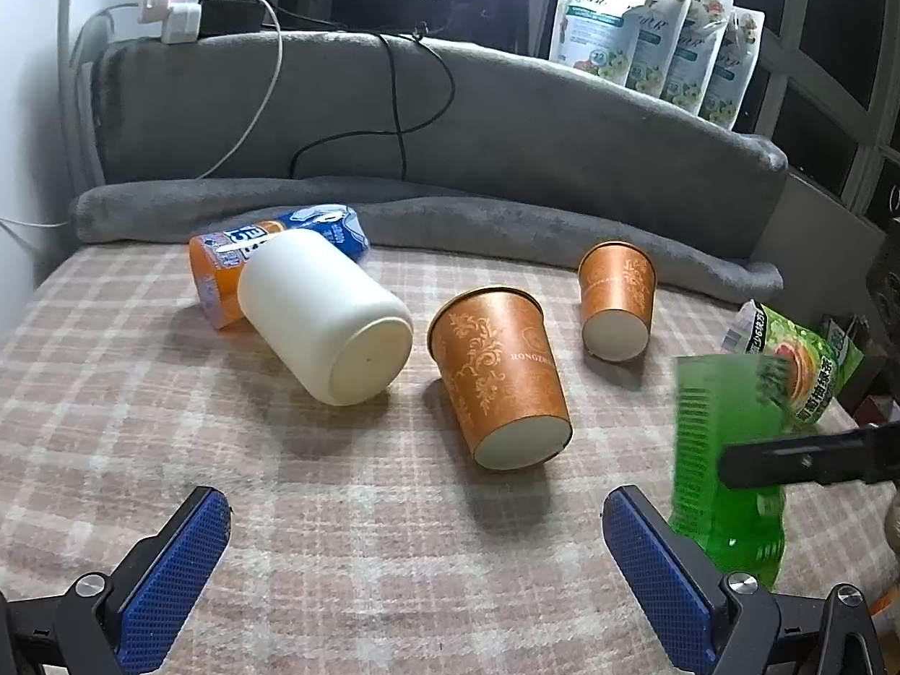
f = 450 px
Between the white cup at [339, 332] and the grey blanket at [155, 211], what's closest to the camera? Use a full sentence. Looking at the white cup at [339, 332] and the grey blanket at [155, 211], the camera sits closer to the white cup.
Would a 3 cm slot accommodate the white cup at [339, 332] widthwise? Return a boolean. False
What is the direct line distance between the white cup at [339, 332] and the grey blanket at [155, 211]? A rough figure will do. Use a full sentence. distance from the white cup at [339, 332] to the grey blanket at [155, 211] is roughly 29 cm
